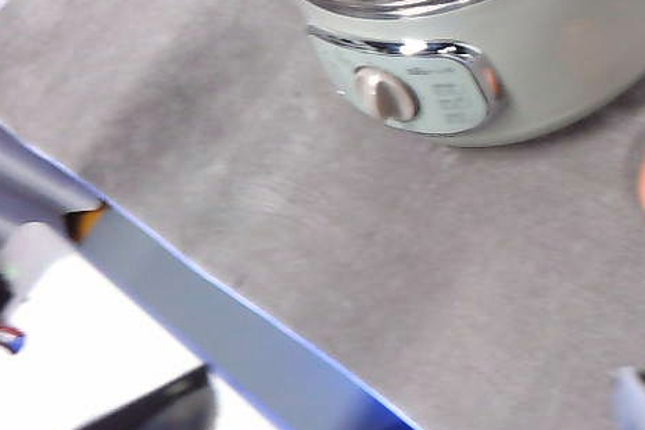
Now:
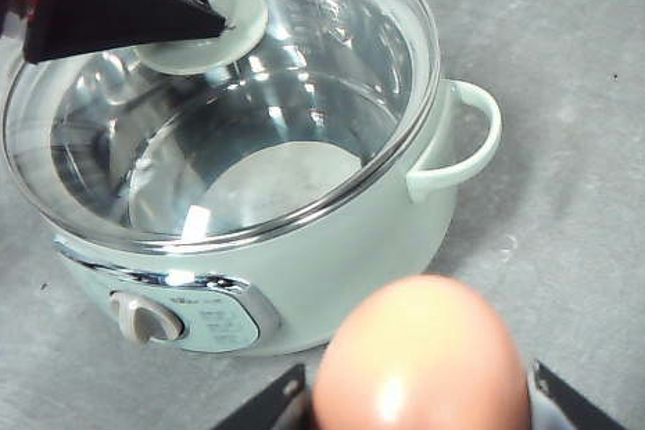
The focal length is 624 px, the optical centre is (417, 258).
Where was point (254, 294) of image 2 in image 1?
[484, 63]
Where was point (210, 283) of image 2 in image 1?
[443, 50]
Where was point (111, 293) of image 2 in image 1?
[356, 70]
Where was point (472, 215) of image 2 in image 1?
out of view
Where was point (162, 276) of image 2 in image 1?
[400, 46]
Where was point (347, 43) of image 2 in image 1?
out of view
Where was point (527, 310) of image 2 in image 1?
out of view
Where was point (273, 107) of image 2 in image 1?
out of view
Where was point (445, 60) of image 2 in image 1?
out of view
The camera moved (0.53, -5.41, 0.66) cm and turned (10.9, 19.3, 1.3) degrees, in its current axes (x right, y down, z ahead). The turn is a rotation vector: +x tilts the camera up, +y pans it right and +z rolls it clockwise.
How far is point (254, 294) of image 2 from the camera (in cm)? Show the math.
In image 1: (484, 63)
Lens distortion: small
With the camera's turn undone = (484, 63) rotated by (-10.9, -19.3, -1.3) degrees = (269, 187)
Parallax in y = 187 − 294 = -107 px
Pixels from centre = 187 − 258 = -71 px
Depth = (focal length × move down − pixels from centre × move ahead) / parallax = (624 × (-5.41) − (-71) × 0.66) / (-107) = (-3375.84 − (-46.86)) / (-107) = -3328.98 / (-107) = 31.1 cm
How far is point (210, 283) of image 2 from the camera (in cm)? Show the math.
In image 1: (443, 50)
Lens distortion: small
With the camera's turn undone = (443, 50) rotated by (-10.9, -19.3, -1.3) degrees = (227, 172)
Parallax in y = 172 − 283 = -111 px
Pixels from centre = 172 − 258 = -86 px
Depth = (focal length × move down − pixels from centre × move ahead) / parallax = (624 × (-5.41) − (-86) × 0.66) / (-111) = (-3375.84 − (-56.76)) / (-111) = -3319.08 / (-111) = 29.9 cm
